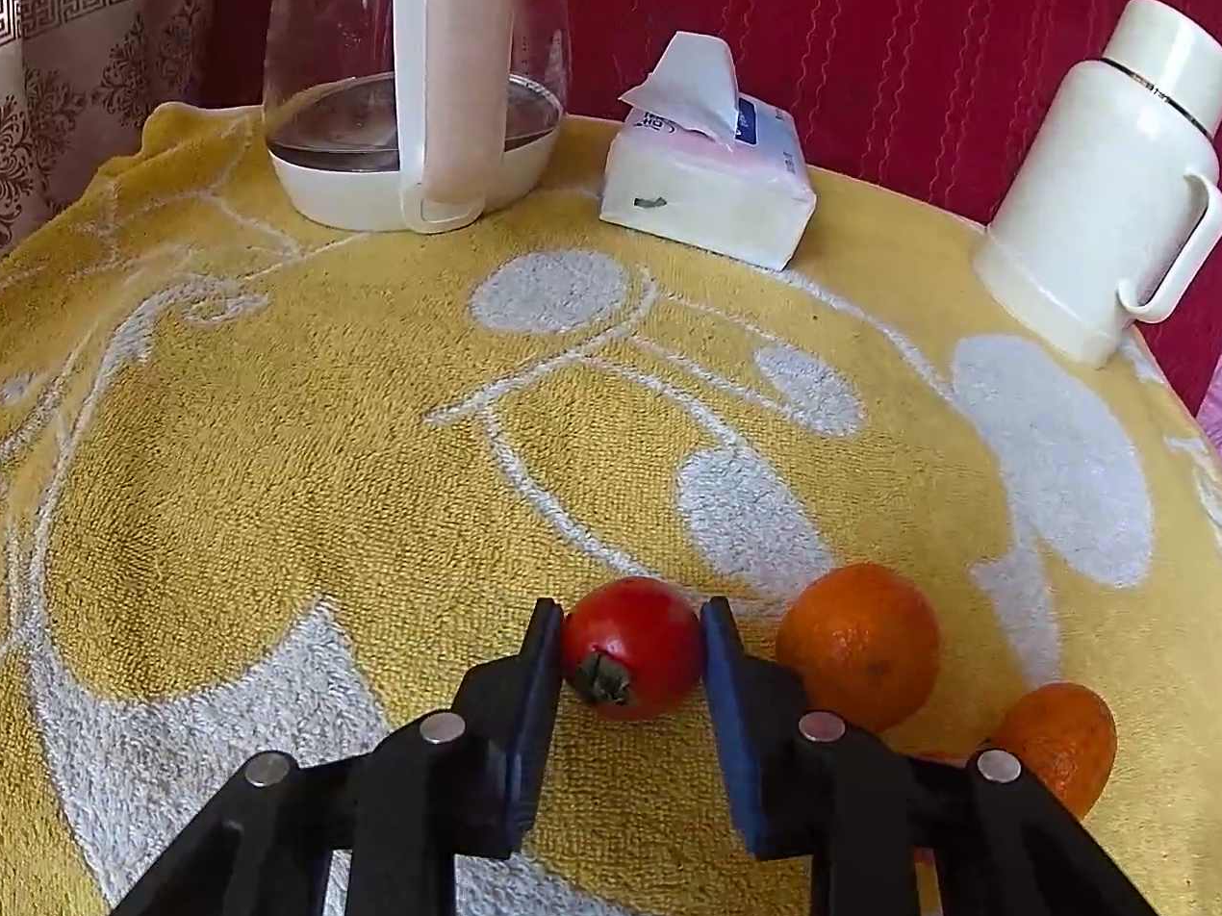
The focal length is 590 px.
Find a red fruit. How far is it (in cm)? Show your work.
Location: (634, 638)
Opposite edges: (631, 577), (631, 720)
Span in pixels = 720 - 577 = 143 px
True span ≈ 2.8 cm
Depth = focal length × true span / span in pixels = 590 × 2.8 / 143 = 11.6 cm
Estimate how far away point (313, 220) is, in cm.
22.7
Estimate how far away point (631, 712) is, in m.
0.11
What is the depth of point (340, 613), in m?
0.12
